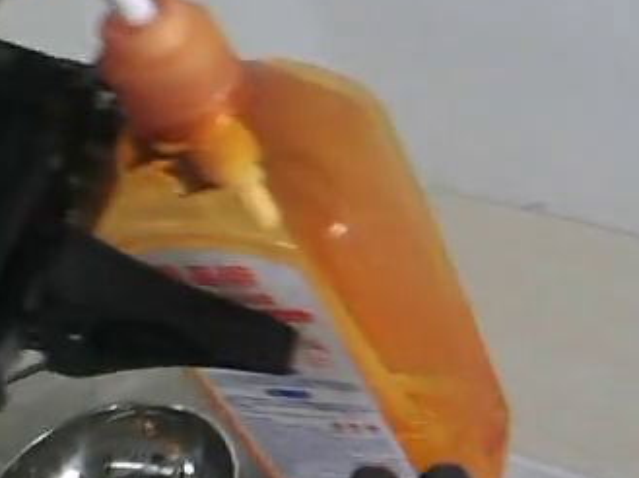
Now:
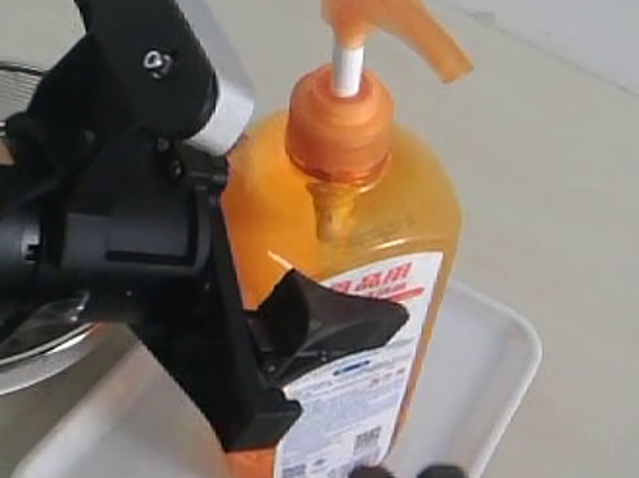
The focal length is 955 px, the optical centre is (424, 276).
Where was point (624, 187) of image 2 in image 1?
out of view
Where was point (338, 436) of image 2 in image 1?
out of view
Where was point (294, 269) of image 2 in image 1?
out of view
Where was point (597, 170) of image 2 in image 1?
out of view
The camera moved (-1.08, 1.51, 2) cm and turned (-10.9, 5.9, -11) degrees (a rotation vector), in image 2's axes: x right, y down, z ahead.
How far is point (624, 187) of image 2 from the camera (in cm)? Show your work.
Same point in image 1: out of view, so can't triangulate
Depth ≈ 69.8 cm
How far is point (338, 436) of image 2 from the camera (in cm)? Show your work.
Same point in image 1: out of view, so can't triangulate
Depth ≈ 44.5 cm
